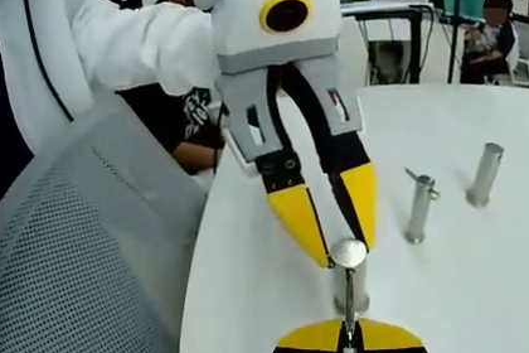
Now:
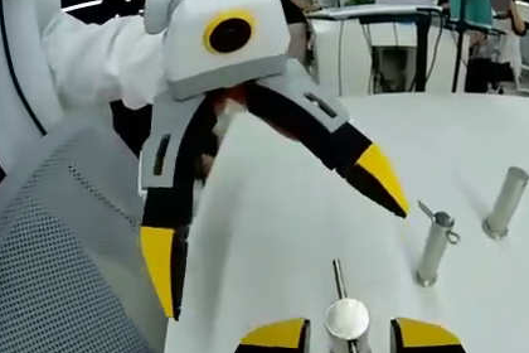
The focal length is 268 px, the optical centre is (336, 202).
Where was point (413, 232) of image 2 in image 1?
[401, 196]
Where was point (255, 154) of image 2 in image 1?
hidden
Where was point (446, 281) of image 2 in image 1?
[433, 241]
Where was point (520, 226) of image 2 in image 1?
[503, 198]
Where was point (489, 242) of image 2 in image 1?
[471, 210]
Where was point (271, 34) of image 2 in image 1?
moved
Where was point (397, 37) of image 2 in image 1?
[392, 32]
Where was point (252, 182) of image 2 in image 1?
hidden
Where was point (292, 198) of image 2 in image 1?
hidden
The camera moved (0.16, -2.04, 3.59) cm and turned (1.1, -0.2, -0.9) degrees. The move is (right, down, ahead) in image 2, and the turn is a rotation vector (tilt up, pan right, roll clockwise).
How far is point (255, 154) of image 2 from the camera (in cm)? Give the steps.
In image 1: hidden, so can't triangulate
Estimated depth ≈ 33.5 cm
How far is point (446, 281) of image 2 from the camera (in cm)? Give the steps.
In image 1: (433, 241)
Lens distortion: too large to triangulate
Estimated depth ≈ 18.3 cm
